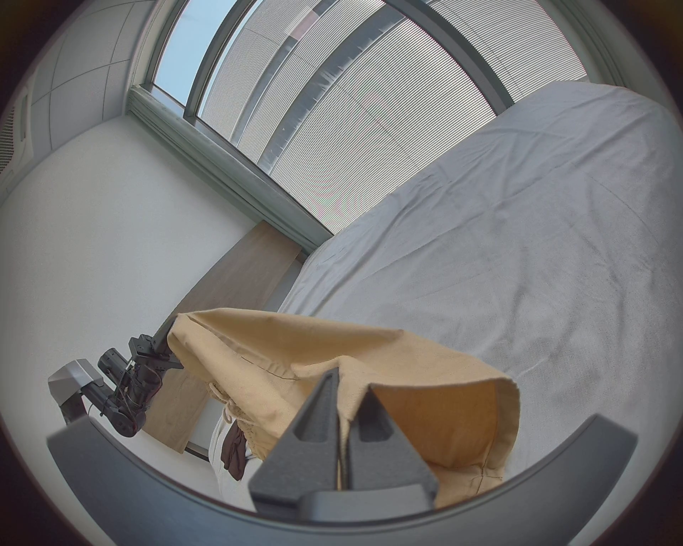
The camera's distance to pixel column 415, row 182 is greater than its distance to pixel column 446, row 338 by 52.0 cm.
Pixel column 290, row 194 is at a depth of 129.5 cm.
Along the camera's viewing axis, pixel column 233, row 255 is 108.4 cm out.
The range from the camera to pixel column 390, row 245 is 54.5 cm.
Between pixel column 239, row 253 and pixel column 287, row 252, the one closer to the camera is pixel column 239, row 253.
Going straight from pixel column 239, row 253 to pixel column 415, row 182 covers 110.6 cm.
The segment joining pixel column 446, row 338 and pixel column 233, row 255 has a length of 121.8 cm.
